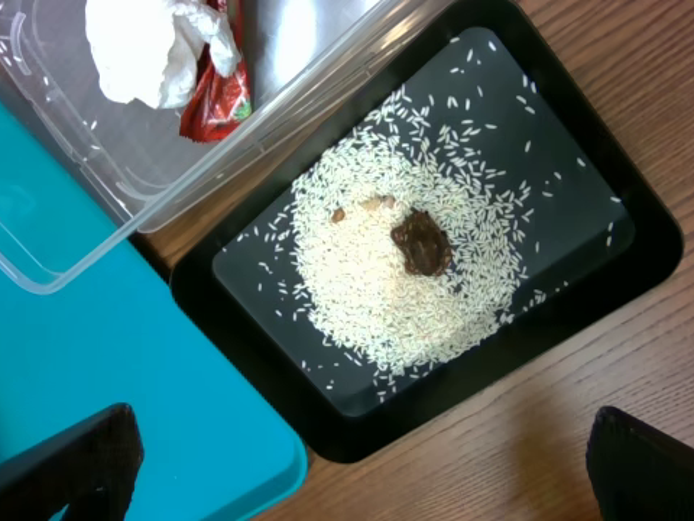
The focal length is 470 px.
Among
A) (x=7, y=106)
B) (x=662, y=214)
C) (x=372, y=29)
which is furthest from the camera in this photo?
(x=7, y=106)

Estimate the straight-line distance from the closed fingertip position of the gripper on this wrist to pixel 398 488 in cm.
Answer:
33.2

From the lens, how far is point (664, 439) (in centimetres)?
7.5

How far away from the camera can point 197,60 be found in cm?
28.0

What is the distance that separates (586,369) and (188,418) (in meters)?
0.32

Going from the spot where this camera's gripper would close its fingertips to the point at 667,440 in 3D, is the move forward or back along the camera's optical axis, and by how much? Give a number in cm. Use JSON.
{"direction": "back", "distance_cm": 2.0}

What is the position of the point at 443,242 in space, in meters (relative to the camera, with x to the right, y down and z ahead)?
(0.062, -0.012, 0.299)

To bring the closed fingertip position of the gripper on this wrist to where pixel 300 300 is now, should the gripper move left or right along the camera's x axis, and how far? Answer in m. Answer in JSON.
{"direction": "left", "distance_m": 0.037}

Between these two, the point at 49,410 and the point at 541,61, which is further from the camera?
the point at 49,410

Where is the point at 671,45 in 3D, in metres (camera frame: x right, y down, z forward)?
(0.179, -0.119, 0.250)

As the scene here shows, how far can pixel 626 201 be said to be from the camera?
0.28 meters

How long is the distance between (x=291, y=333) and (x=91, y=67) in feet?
0.75

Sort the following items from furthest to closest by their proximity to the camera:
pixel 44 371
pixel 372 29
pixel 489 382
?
pixel 44 371, pixel 489 382, pixel 372 29

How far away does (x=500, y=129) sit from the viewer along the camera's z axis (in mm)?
280

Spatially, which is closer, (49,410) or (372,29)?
(372,29)

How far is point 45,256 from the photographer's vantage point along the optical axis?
37.9cm

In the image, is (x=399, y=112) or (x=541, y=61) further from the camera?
(x=399, y=112)

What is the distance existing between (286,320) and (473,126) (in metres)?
0.19

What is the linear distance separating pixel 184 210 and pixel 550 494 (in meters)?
0.35

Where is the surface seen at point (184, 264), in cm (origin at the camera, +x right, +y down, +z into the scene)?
(-11.0, 0.3, 32.3)

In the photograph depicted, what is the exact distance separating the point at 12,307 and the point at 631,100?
48.8 centimetres

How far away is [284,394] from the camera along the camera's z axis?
0.35 metres

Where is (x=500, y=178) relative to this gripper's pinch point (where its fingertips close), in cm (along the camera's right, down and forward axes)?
(9.3, -8.5, 19.4)

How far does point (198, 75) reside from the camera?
0.28 metres

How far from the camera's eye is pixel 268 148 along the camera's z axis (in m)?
0.31

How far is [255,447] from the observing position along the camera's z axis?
0.40 metres

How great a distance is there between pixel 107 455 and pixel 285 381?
10.89 inches
